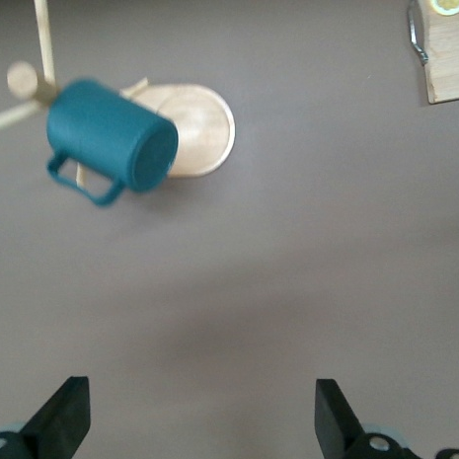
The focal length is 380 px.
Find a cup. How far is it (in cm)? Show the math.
Location: (101, 130)
Endpoints: (48, 116), (163, 179)
Span in pixels = √((163 − 48)² + (179 − 116)²) = 131 px
Real span ≈ 11.4 cm
Distance = focal length × real span ÷ span in pixels = 380 × 11.4 ÷ 131 = 33.1 cm
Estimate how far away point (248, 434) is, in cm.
66.3
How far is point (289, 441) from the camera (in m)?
0.667
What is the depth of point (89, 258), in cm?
61.0
